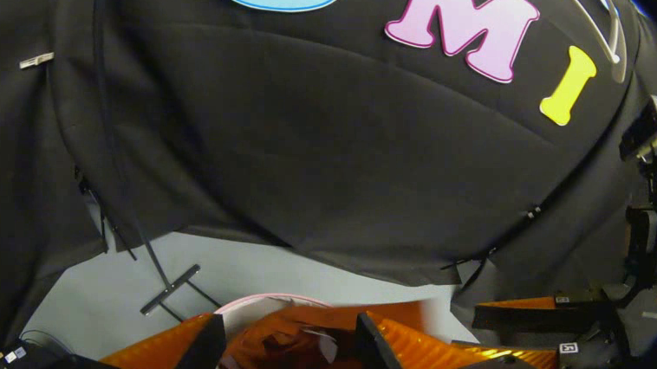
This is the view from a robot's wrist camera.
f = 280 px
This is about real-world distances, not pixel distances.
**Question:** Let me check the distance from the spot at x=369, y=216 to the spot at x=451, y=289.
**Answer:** About 68.4 cm, straight-line.

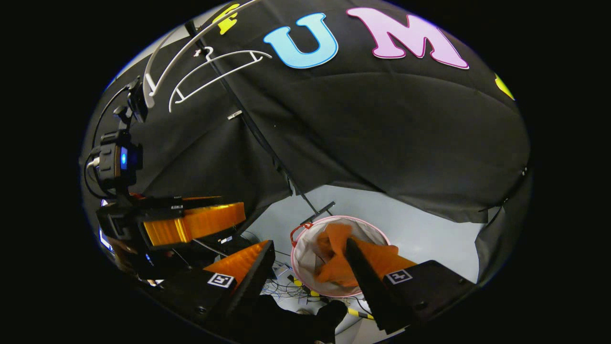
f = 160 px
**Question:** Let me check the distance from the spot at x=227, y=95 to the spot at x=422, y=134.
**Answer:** About 101.7 cm, straight-line.

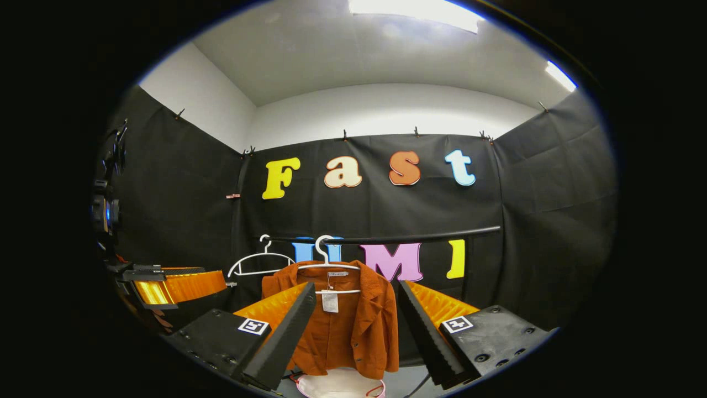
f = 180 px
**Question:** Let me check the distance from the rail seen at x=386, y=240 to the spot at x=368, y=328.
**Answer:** About 32.4 cm, straight-line.

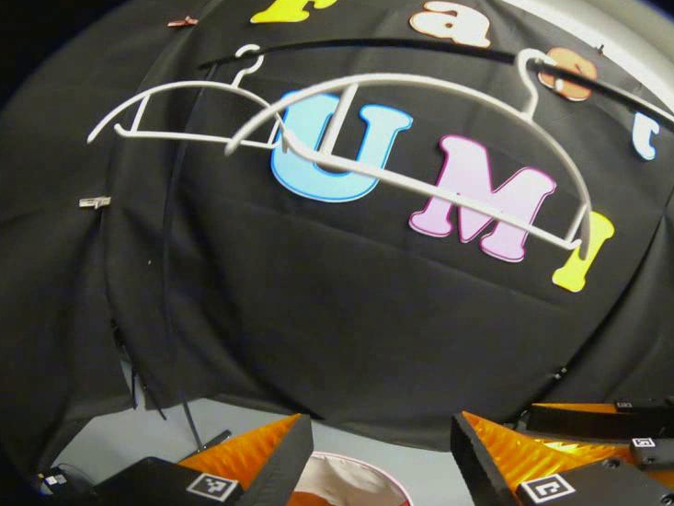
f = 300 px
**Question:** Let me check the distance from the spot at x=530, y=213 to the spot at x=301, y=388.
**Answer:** About 100.7 cm, straight-line.

